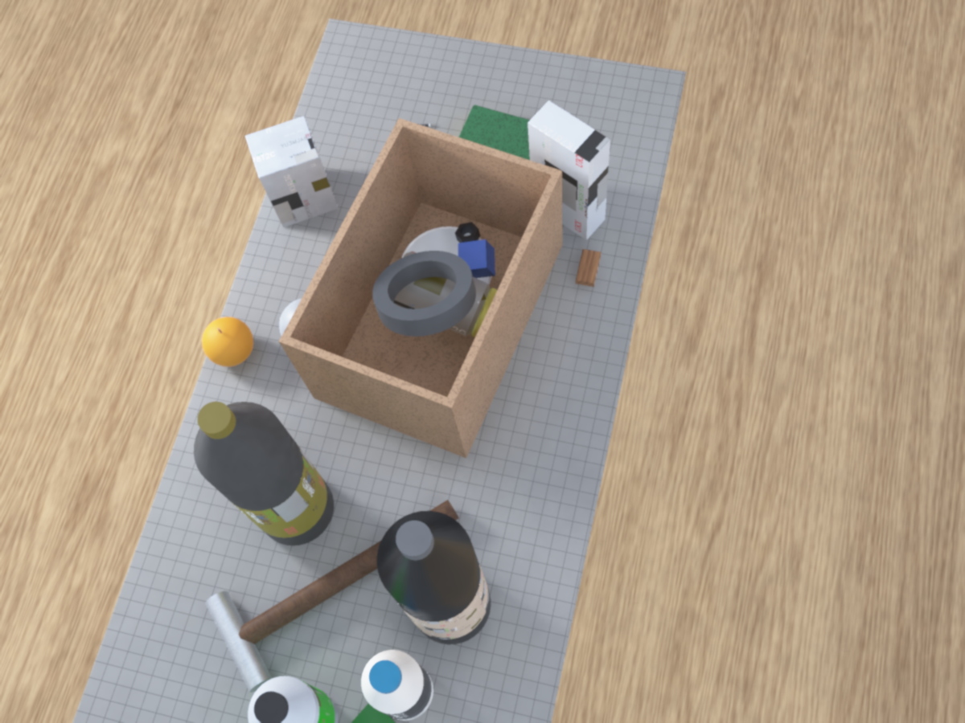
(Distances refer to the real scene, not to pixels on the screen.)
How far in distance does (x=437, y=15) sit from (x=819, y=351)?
119.5 cm

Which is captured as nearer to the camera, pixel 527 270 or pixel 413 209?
pixel 527 270

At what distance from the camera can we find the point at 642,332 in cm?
219.1

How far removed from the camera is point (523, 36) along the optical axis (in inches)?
98.52

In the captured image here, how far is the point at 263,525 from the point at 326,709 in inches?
7.87

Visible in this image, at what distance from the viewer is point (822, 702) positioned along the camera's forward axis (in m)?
1.891

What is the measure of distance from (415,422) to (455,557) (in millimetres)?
281

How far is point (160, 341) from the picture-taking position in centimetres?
226.2

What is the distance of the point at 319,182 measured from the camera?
1312 millimetres

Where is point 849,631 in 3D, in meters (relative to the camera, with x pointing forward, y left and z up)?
(1.934, -0.666, -0.491)

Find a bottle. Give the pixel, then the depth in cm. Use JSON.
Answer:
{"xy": [262, 471], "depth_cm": 99.1}

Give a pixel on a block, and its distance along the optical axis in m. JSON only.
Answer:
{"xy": [588, 267], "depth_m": 1.303}

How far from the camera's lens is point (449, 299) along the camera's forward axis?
1122mm

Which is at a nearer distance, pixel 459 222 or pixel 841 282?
pixel 459 222

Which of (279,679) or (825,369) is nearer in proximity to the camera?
(279,679)

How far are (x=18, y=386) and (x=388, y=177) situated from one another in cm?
136.6

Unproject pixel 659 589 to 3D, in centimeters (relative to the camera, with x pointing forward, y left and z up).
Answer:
(198.8, -33.1, -42.5)

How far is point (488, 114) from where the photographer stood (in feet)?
4.531

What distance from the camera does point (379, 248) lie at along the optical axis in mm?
1281
